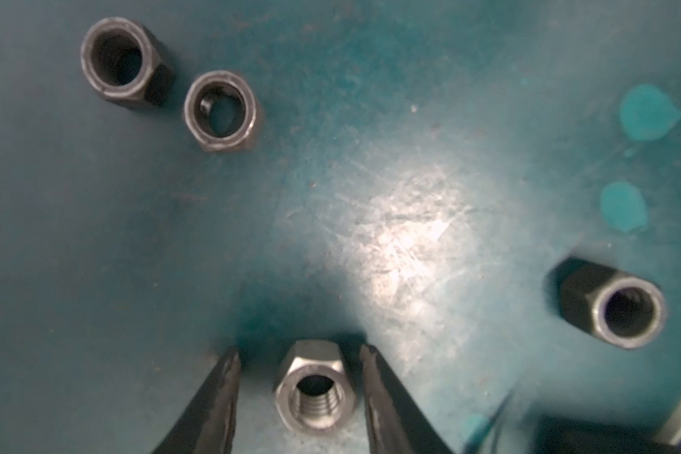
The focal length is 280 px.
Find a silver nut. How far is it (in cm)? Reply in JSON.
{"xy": [314, 393], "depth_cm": 9.3}
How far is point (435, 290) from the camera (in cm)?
9.0
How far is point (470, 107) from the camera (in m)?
0.085
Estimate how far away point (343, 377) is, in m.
0.084
